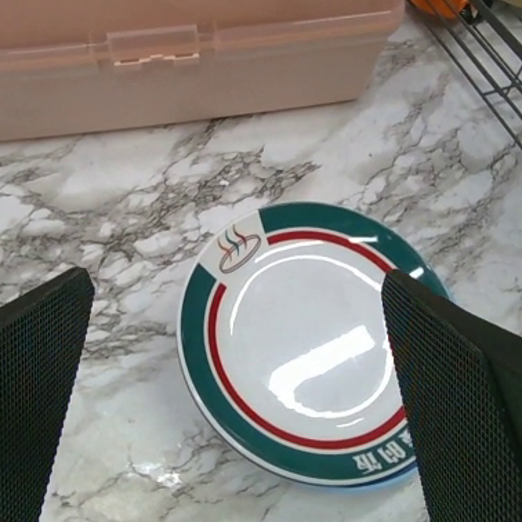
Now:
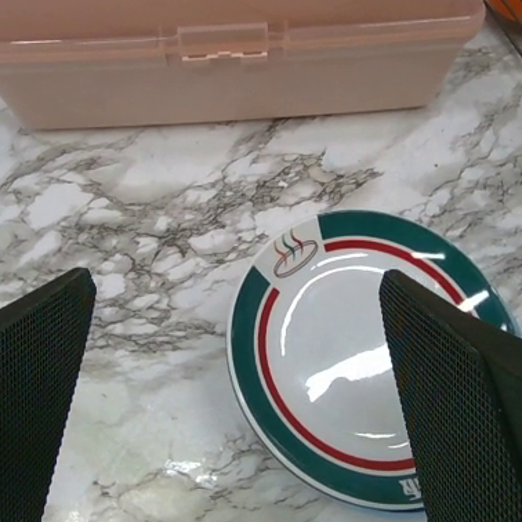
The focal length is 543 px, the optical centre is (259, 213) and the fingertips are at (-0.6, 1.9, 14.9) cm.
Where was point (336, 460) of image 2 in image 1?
[292, 444]
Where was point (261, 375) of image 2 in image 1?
[213, 370]
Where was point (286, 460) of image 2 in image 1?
[245, 450]
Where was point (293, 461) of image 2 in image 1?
[252, 450]
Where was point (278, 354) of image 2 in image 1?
[228, 347]
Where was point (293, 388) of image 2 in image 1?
[246, 379]
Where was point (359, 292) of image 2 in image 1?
[305, 280]
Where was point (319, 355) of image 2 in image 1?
[269, 345]
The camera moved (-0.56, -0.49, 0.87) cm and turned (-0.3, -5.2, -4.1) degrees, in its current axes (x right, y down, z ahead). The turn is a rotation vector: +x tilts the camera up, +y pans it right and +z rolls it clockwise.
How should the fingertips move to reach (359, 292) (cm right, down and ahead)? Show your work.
Same point in image 1: (305, 280)
Lens distortion: small
Without the rotation = (305, 280) rotated by (0.3, 5.2, 4.1) degrees = (350, 283)
Shift in x = 350 − 359 = -9 px, too small to triangulate
Estimated depth ≈ 39.7 cm
Right of the camera = (x − centre x) × depth / focal length = (359 − 259) × 39.7 / 543 = 7.3 cm
Down from the camera = (y − centre y) × depth / focal length = (292 − 213) × 39.7 / 543 = 5.8 cm
Offset = (right, down, depth) − fingertips = (7.3, 5.8, 39.7) − (-0.6, 1.9, 14.9) = (7.9, 3.9, 24.8) cm
Between the fingers? no
